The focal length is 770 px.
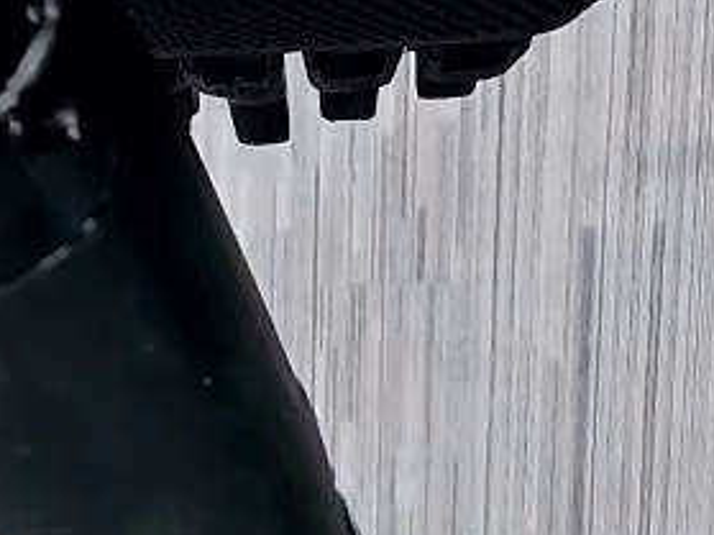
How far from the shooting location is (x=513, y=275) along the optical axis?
2.556 feet

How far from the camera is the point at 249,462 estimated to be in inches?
2.95

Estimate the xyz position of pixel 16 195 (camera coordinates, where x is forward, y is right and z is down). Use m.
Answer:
(0.056, -0.026, -0.005)

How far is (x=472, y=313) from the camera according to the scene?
31.98 inches

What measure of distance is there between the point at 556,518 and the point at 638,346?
0.585ft

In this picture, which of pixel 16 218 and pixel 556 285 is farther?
pixel 556 285

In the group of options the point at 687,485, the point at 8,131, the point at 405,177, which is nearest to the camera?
the point at 8,131

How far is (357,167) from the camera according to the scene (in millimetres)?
963

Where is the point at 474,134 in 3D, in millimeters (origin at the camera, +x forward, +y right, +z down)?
(827, 119, -135)

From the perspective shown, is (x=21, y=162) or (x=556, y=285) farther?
(x=556, y=285)

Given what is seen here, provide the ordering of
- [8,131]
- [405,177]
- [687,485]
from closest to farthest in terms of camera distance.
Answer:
[8,131] → [687,485] → [405,177]

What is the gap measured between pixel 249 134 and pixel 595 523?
654 millimetres

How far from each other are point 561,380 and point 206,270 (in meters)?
0.696

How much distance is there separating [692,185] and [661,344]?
0.128 meters

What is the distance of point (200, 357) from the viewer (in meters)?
0.069

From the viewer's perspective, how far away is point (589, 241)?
2.354 feet

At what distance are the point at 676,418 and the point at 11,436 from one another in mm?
658

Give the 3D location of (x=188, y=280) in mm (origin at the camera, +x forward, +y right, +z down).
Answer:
(68, -15, 1)

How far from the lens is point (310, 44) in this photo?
0.082 meters

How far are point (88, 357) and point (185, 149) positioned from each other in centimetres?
2.0

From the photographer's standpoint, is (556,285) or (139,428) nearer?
(139,428)

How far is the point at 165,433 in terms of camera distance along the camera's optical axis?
68 millimetres

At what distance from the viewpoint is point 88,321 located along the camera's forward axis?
0.202ft
